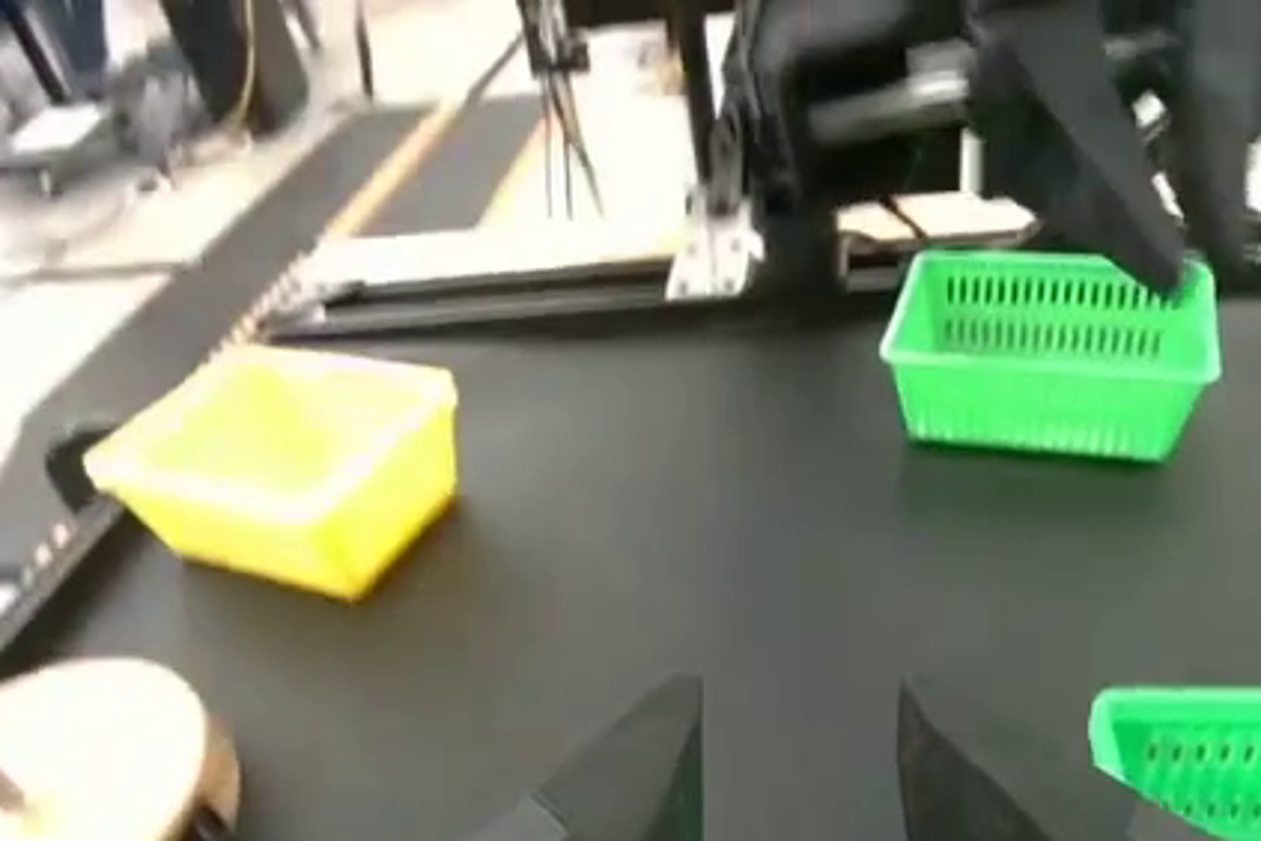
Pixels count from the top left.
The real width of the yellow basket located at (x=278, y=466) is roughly 7 inches.
